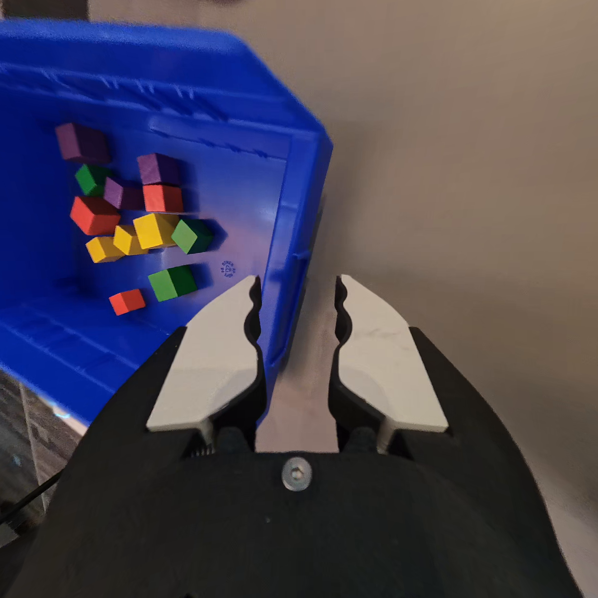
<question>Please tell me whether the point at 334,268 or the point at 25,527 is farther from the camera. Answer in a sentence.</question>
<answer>Ranking the point at 334,268 and the point at 25,527 by depth, the farther comes out as the point at 25,527.</answer>
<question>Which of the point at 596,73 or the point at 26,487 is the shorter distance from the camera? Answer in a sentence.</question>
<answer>Comparing how far the point at 596,73 and the point at 26,487 are from the camera, the nearer is the point at 596,73.</answer>
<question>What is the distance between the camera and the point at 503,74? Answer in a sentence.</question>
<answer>The point at 503,74 appears at a camera distance of 12.9 cm.</answer>
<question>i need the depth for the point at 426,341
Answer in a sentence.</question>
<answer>Looking through the camera, the point at 426,341 is about 8.5 cm away.</answer>
